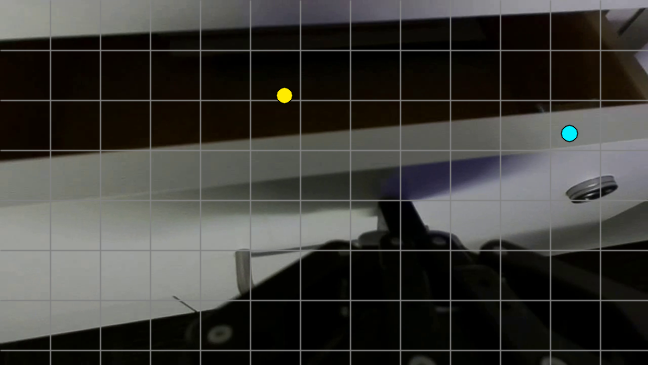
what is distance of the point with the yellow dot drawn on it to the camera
~25.5 centimetres
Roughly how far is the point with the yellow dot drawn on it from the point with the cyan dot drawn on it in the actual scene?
~17.1 centimetres
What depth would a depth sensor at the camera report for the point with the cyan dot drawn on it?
~14.4 centimetres
